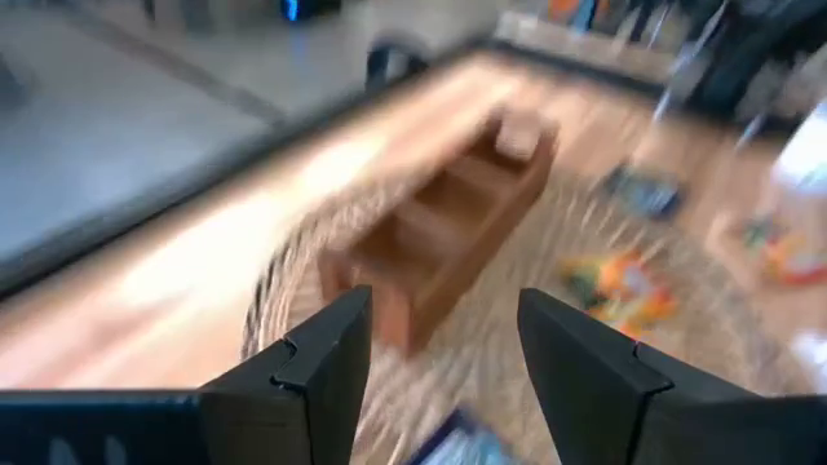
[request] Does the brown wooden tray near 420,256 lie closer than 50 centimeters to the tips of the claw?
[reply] yes
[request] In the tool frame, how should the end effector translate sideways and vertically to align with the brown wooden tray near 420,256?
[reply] left: 0.8 centimeters, down: 6.8 centimeters
